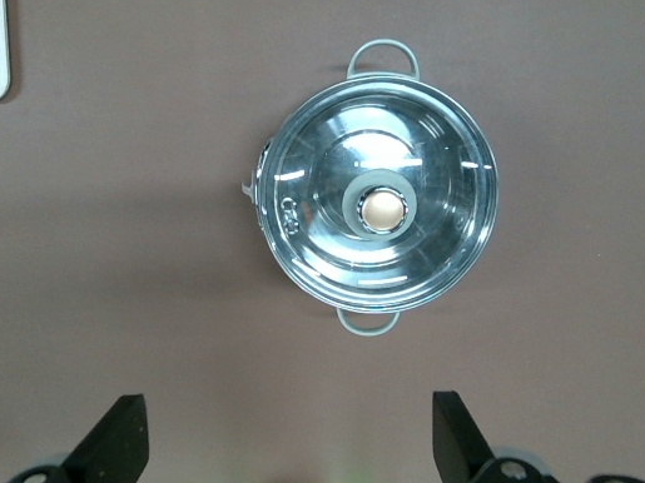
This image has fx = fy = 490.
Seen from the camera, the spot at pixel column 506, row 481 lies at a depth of 10.2 centimetres.
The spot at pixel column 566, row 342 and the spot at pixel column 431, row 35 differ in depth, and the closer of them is the spot at pixel column 431, row 35.
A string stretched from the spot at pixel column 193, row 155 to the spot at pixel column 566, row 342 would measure 55.1 centimetres.
